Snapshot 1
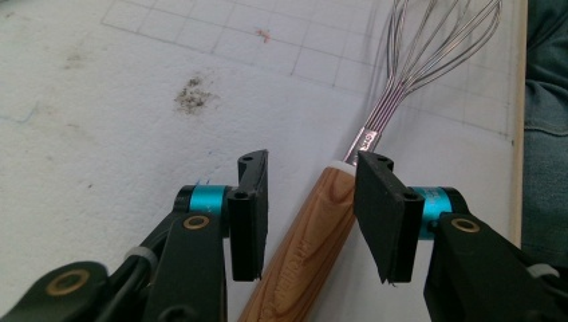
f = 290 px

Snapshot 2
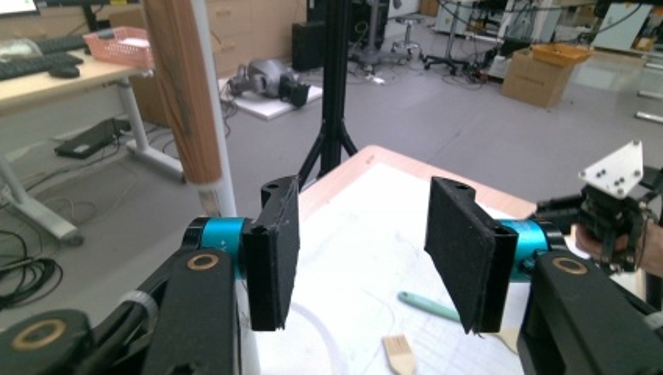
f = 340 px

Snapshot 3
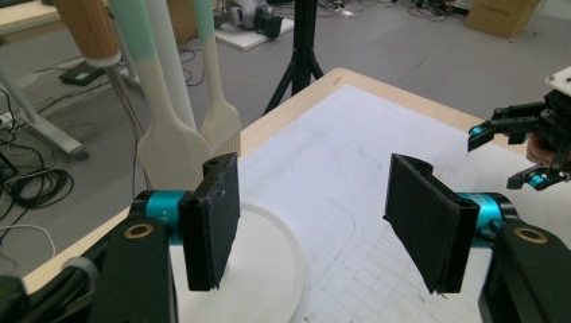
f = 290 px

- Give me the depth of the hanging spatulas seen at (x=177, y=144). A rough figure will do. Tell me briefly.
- About 164 mm.
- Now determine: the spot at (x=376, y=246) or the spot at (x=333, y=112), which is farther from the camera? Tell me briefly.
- The spot at (x=333, y=112), by depth.
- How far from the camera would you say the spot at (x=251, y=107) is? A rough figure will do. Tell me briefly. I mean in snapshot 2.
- The depth is 2447 mm.
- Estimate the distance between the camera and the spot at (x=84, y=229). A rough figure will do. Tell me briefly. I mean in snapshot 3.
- 1117 mm, roughly.
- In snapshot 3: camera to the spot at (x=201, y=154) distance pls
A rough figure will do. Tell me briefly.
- It's about 173 mm away.
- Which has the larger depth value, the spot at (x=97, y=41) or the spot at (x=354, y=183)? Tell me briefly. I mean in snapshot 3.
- The spot at (x=354, y=183) is deeper.
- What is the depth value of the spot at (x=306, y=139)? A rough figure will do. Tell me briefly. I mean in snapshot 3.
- Depth: 563 mm.
